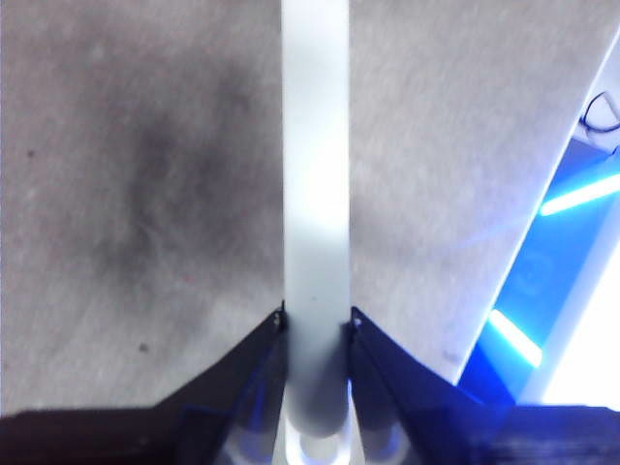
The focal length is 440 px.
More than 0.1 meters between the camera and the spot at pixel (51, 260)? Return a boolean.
true
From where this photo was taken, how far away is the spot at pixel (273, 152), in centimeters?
roughly 22.6 centimeters
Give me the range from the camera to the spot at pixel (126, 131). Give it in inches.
roughly 9.2 inches
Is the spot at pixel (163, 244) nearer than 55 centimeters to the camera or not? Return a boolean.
true
